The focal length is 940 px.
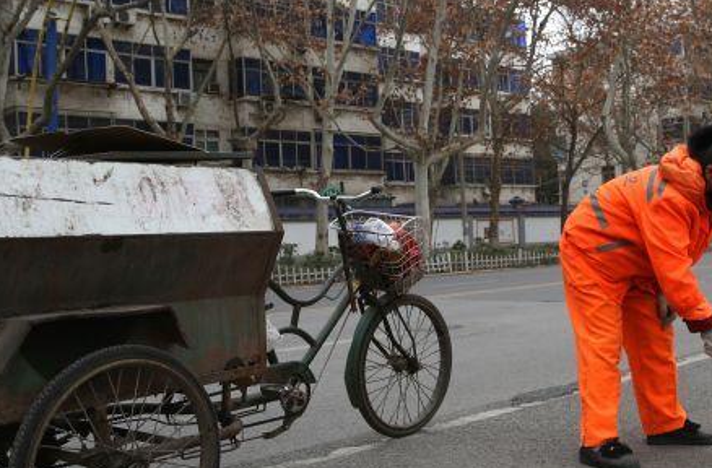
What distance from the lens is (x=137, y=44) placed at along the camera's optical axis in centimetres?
3150

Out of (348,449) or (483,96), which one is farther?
(483,96)

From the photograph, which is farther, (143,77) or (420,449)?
(143,77)

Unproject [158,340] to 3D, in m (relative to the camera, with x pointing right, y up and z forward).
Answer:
(-0.73, -0.40, 3.58)

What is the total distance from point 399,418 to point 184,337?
6.13ft

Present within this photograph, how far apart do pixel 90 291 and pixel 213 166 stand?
0.78 m

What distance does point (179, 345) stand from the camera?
3.58 meters

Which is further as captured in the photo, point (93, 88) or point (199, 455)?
point (93, 88)

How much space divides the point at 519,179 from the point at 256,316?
4558 centimetres

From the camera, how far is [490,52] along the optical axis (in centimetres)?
2440

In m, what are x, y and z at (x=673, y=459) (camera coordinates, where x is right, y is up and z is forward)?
(1.56, -1.11, 4.52)

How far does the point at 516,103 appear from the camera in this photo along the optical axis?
30.8 metres

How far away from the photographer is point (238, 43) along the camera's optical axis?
34.6m

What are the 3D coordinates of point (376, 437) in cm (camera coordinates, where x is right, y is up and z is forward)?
(11, -112, 516)

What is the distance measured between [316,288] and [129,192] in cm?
218

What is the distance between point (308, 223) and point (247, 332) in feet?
96.2

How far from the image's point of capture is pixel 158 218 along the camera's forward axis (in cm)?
343

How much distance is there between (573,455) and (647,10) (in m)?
22.9

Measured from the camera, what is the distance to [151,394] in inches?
133

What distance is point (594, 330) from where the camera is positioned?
14.2 ft

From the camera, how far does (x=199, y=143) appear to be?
1342 inches

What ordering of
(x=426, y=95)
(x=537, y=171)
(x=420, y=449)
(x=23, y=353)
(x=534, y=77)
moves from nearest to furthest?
(x=23, y=353) → (x=420, y=449) → (x=426, y=95) → (x=534, y=77) → (x=537, y=171)

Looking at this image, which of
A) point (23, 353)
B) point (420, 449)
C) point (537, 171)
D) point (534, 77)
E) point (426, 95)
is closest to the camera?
point (23, 353)
